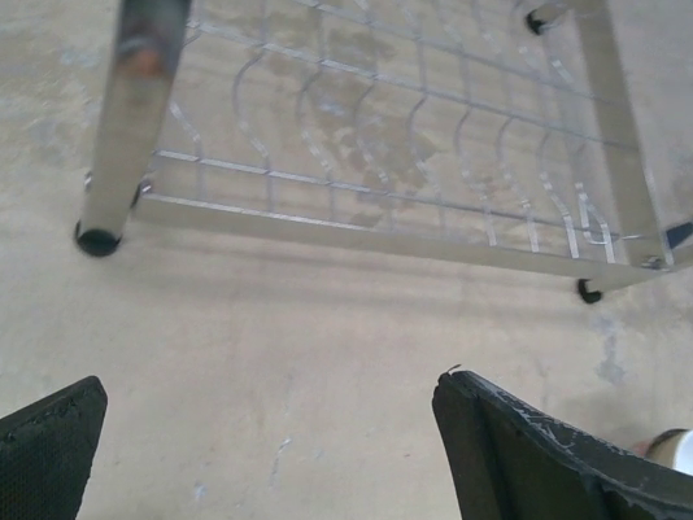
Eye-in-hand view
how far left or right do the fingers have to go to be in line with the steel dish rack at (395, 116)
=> Roughly 2.8 inches to the right.
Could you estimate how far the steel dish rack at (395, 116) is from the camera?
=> Depth: 16.3 inches.
